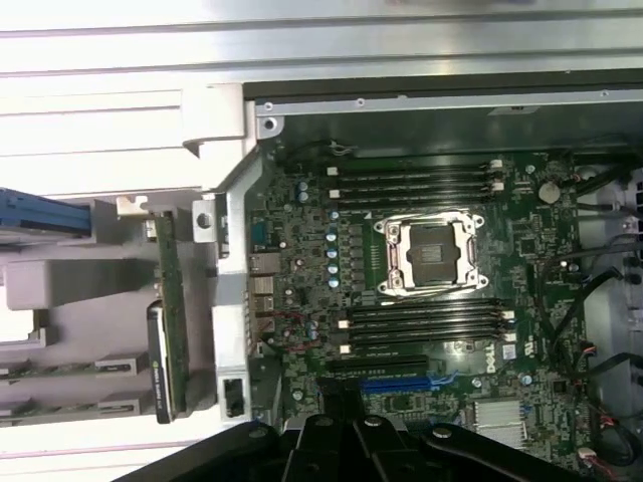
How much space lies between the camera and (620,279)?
372 mm

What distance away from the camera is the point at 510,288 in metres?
0.36

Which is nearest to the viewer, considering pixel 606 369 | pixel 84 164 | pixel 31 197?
pixel 31 197

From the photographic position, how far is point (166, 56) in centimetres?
38.1

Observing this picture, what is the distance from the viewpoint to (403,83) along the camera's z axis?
214mm

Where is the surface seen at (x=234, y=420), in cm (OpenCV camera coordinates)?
(-4.6, 9.2, 20.8)

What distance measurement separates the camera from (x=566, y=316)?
347 millimetres

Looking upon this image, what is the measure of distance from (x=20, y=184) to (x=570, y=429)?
56.9 cm

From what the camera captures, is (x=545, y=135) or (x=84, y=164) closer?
(x=545, y=135)

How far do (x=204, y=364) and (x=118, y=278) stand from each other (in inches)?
4.37

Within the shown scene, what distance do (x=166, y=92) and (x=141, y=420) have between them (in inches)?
12.35

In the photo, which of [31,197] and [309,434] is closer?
[309,434]

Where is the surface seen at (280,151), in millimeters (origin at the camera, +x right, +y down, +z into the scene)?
(-31, -73, 307)

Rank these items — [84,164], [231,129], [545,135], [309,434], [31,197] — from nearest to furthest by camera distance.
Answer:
1. [309,434]
2. [231,129]
3. [31,197]
4. [545,135]
5. [84,164]

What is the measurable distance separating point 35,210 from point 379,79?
9.51 inches

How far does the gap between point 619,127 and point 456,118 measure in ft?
0.47

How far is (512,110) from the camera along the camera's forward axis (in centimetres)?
25.9

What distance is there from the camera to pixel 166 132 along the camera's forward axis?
379 millimetres

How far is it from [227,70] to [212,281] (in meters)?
0.20

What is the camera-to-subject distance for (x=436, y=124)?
25.2 centimetres

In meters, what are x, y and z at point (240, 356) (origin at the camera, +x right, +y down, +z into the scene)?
(-0.042, 0.059, 0.209)

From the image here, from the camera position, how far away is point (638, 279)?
0.36 m

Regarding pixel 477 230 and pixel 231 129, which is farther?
pixel 477 230
